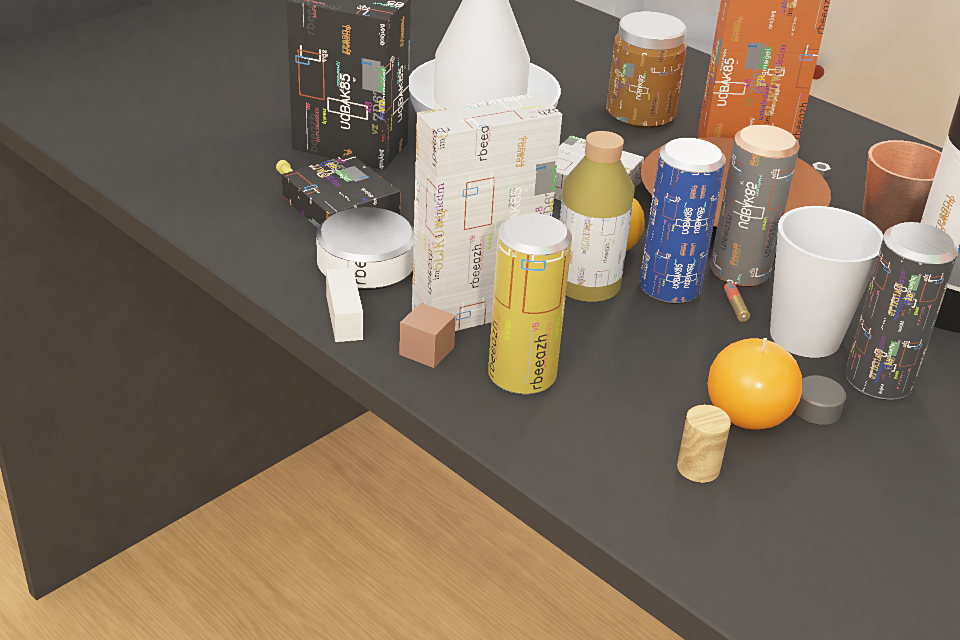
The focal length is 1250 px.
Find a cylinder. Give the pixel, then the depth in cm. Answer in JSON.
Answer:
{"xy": [820, 400], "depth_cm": 93.3}

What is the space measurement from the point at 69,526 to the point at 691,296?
1.14 metres

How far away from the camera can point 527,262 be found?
876 mm

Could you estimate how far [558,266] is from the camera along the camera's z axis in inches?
34.83

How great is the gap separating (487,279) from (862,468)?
1.044 ft

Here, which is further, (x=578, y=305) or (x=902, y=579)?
(x=578, y=305)

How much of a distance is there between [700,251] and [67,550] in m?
1.20

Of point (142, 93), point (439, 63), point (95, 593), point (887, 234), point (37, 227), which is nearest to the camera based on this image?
point (887, 234)

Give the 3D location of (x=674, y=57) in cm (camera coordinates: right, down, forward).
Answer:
(19.9, -26.8, 127.7)

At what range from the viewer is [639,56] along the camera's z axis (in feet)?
4.17

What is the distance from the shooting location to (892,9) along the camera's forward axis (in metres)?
2.23

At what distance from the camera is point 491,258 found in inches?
38.80

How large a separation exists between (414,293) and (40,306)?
30.79 inches

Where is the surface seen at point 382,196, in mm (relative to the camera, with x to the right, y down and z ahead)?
(-88, -112, 1129)

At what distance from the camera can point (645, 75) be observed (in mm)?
1282

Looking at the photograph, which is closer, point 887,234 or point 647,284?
point 887,234

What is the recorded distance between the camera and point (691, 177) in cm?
98.5

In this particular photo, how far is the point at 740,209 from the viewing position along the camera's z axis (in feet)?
3.42
